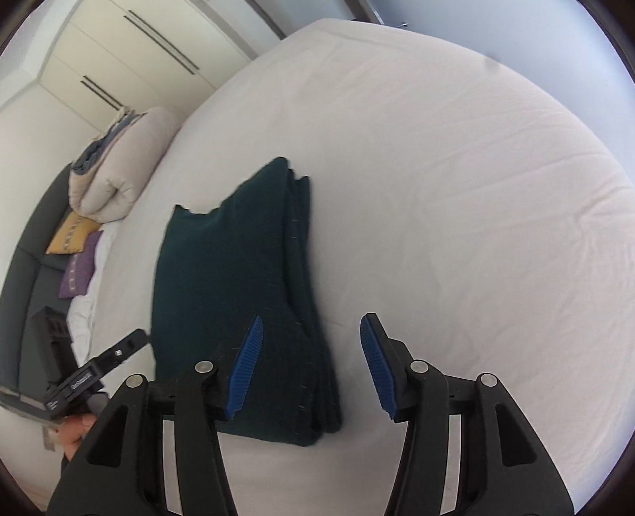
1. What's the 3D distance the rolled beige duvet located at (114, 174) to the white bed sheet located at (457, 198)?
roughly 53.7 inches
2. How far is point (424, 64) from point (262, 141)?
roughly 11.9 inches
3. Can you see whether the white bed sheet located at (457, 198) or the rolled beige duvet located at (114, 174) is farther from the camera?
the rolled beige duvet
